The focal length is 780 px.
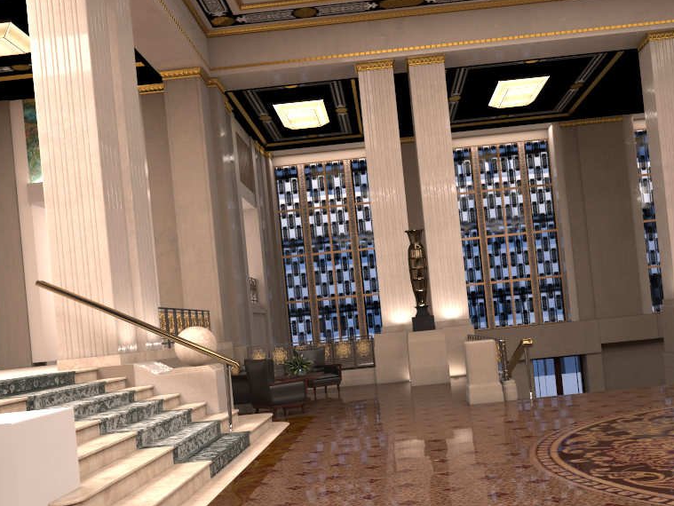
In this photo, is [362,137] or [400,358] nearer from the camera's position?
[400,358]

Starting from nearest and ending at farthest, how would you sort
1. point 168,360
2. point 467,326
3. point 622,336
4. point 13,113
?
point 168,360
point 467,326
point 13,113
point 622,336

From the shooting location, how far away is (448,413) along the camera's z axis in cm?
927

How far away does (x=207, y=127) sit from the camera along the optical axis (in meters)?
15.6

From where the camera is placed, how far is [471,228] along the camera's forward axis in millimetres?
22760

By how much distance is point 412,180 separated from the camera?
22.4 metres

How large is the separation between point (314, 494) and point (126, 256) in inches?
210

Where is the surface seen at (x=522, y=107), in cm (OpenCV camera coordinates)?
(497, -387, 2105)

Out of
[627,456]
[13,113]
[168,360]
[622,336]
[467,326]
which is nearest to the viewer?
[627,456]

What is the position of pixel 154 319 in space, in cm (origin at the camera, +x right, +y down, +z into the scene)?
(-247, 90, 1069)

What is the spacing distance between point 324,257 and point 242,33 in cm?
849

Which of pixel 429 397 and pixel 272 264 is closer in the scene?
pixel 429 397

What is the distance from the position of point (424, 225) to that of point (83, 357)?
8.22 m

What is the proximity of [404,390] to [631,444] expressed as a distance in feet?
23.3

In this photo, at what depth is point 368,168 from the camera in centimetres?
1568

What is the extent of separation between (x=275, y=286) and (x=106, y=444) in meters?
16.2

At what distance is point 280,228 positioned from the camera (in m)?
23.2

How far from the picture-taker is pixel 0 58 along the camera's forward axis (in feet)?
47.7

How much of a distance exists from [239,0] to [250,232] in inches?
279

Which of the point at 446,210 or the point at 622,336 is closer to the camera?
the point at 446,210

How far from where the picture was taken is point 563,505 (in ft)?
14.4

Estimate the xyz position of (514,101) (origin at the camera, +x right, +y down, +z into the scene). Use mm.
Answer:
(4401, -3734, 19508)

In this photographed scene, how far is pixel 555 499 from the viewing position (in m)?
4.54
